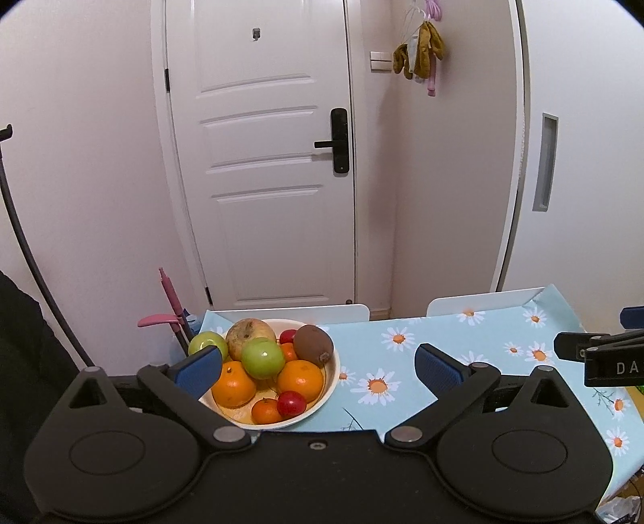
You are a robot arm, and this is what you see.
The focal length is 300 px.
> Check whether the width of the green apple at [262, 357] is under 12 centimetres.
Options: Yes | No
Yes
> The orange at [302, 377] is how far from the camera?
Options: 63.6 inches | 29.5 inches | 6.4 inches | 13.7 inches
13.7 inches
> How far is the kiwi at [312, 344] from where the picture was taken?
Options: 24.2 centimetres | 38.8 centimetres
38.8 centimetres
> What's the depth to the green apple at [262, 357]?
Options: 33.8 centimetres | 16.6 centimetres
33.8 centimetres
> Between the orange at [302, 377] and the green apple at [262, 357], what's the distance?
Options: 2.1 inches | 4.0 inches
2.1 inches
